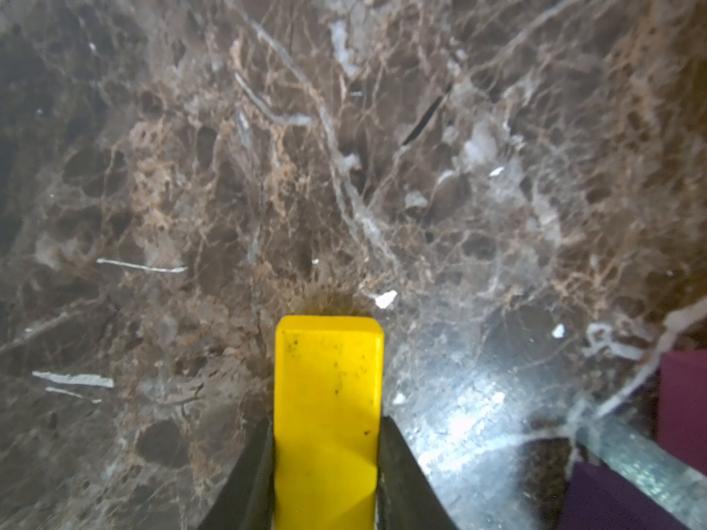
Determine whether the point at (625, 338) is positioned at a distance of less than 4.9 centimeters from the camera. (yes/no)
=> No
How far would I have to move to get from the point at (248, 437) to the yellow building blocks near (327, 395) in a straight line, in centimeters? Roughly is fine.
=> 4 centimeters or so.
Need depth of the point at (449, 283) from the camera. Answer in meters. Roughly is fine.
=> 0.10 meters from the camera.
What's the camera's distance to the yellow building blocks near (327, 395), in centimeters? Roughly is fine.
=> I'd say 8 centimeters.
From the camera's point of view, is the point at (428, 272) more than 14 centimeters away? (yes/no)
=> No
